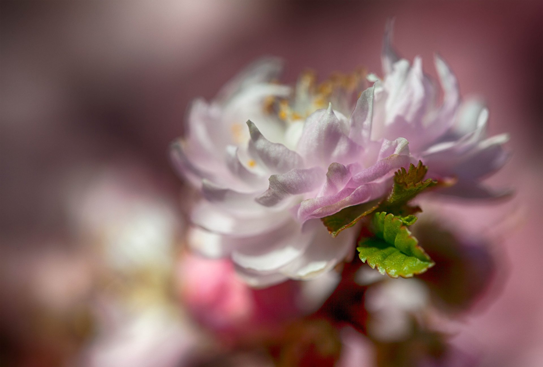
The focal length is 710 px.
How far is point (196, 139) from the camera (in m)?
0.098
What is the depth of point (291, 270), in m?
0.089
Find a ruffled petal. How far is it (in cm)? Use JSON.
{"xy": [235, 222], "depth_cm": 9.5}
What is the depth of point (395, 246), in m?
0.080
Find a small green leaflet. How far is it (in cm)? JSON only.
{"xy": [389, 205], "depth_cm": 8.3}
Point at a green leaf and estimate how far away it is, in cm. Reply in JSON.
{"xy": [393, 248], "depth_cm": 8.1}
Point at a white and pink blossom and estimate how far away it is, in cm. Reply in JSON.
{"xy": [319, 160], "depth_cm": 8.5}
